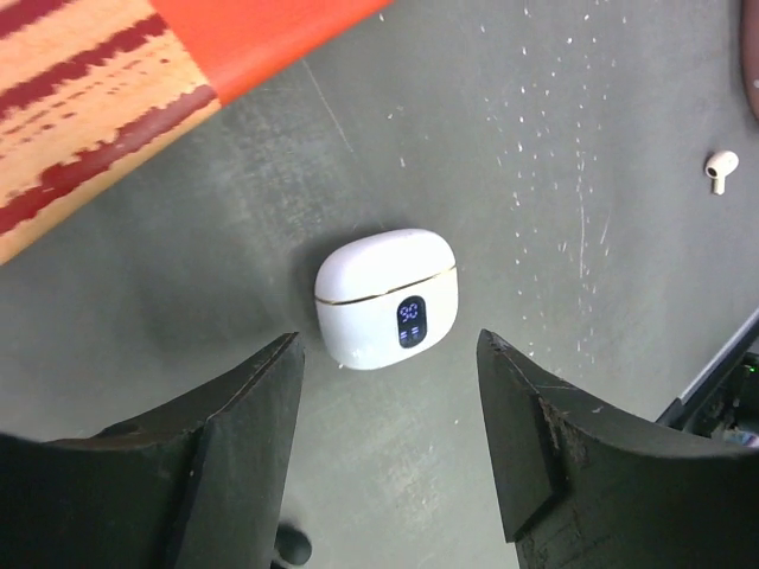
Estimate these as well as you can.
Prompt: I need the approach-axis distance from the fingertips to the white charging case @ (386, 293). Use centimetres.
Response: 1.2 cm.

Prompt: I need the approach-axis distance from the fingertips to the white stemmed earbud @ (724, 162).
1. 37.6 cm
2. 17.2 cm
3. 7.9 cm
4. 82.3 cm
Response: 2.

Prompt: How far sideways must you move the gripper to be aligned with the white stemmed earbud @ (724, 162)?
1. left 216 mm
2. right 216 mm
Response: 2.

